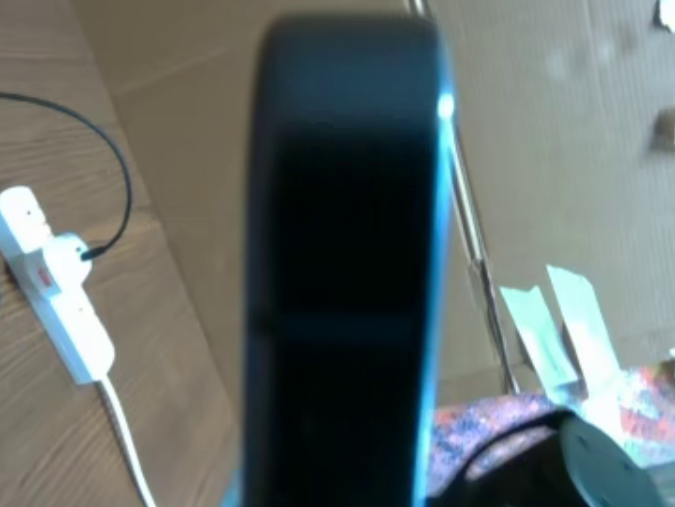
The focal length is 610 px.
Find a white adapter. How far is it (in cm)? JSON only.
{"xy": [44, 254], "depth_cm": 55.8}
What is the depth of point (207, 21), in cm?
82.1
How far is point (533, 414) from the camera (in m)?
0.954
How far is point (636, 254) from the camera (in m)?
0.841
